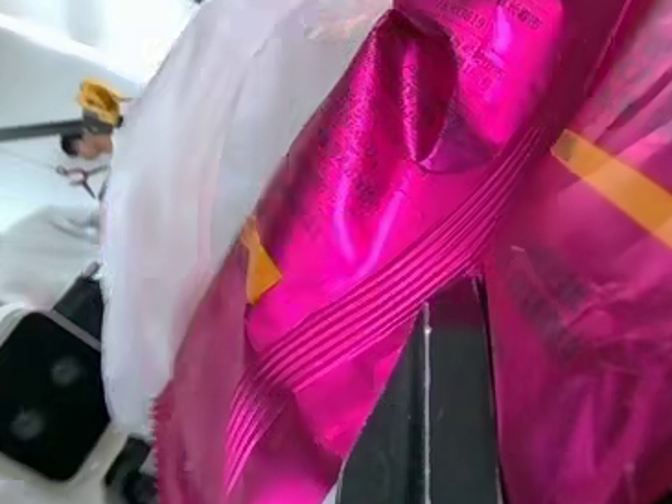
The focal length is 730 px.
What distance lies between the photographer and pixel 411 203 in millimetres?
109

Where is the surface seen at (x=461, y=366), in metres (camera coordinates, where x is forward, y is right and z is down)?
(0.069, 0.012, 0.011)

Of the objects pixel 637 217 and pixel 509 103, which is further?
pixel 509 103

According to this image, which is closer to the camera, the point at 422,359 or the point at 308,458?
the point at 422,359

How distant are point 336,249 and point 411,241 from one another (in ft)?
0.039

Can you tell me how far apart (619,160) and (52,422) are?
0.676 ft

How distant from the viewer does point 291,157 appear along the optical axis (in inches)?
5.35

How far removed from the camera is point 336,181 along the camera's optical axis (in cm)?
11.3

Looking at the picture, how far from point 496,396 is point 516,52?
0.058 metres

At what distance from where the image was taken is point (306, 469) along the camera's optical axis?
0.102 meters

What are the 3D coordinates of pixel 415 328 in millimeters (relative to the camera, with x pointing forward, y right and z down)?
(83, 9, 9)

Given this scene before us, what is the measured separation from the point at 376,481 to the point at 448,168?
5.6cm

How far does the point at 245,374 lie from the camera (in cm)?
11.5

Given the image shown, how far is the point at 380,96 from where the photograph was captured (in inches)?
4.46

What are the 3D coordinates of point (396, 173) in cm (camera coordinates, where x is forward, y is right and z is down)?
(11.0, 0.9, -1.2)

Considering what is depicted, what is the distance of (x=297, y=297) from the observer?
114mm

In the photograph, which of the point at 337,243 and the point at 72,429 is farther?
the point at 72,429

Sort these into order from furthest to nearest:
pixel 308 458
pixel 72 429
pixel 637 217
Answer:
pixel 72 429 > pixel 308 458 > pixel 637 217

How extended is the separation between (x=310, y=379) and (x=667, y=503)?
0.059 m

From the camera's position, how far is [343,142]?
0.372ft

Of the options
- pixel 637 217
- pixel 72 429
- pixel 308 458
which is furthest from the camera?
pixel 72 429

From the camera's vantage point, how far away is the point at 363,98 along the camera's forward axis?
0.373 ft
